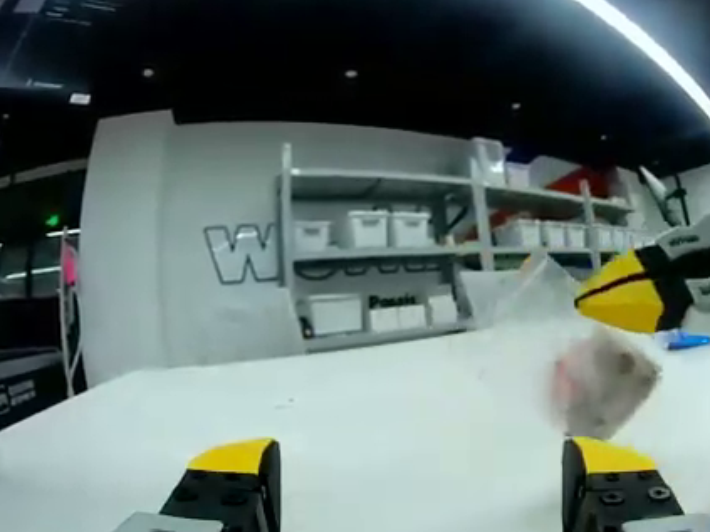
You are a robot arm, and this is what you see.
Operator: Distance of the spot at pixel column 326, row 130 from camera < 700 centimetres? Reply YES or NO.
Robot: YES
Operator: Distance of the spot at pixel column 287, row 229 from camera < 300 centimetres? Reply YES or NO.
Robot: YES
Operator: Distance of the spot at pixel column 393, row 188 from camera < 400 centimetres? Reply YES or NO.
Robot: YES
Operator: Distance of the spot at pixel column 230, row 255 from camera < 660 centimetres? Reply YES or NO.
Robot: YES
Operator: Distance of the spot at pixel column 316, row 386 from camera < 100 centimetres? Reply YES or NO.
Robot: YES
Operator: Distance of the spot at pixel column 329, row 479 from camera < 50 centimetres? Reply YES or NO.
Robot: YES
